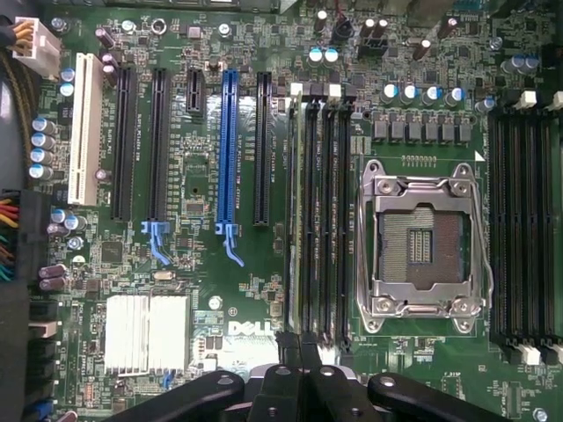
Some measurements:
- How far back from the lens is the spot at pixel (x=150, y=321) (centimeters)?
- I'd say 19.4 centimeters.
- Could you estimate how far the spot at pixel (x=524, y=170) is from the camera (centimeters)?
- Around 21.3 centimeters.
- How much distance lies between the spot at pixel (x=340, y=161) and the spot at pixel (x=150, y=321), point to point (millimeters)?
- 144 millimeters
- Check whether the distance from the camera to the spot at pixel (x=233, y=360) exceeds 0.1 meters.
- yes
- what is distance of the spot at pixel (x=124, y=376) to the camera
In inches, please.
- About 7.9 inches from the camera.
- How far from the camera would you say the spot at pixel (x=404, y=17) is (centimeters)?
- Looks like 21.8 centimeters.
